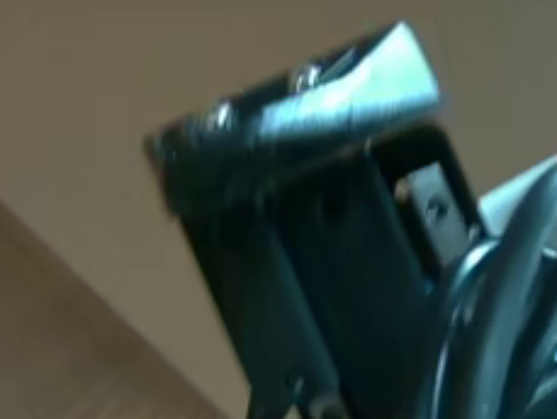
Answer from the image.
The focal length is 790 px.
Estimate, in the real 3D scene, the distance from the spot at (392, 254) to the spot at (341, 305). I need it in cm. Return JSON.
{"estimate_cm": 1.8}
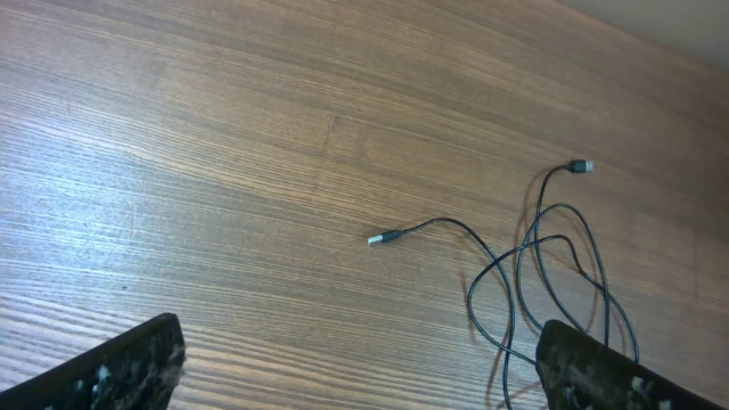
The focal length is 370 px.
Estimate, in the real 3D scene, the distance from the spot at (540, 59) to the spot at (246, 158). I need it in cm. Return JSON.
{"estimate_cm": 40.0}
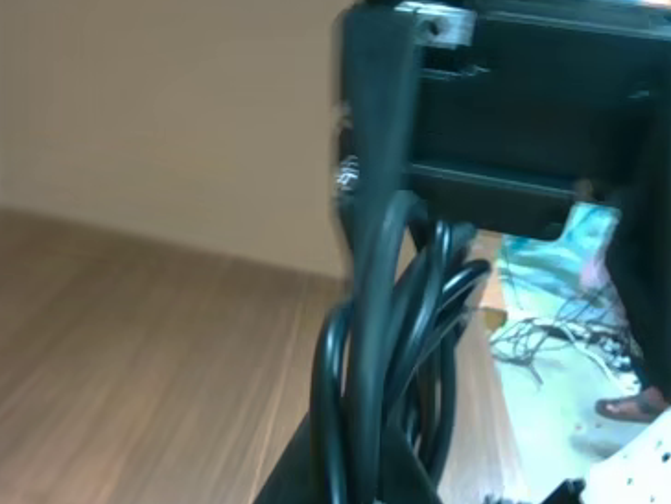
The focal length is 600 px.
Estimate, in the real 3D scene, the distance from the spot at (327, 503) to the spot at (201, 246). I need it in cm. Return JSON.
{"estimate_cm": 92.6}
